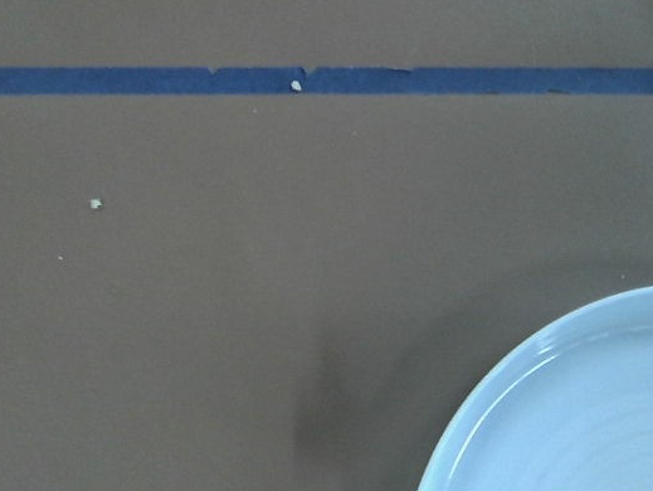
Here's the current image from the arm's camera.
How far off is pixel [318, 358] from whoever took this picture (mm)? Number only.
194

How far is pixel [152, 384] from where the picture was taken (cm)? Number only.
18.9

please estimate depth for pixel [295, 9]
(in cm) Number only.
20.4

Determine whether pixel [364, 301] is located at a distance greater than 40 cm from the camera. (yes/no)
No.

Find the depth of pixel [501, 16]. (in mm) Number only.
209

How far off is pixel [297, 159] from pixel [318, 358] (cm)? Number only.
6.7

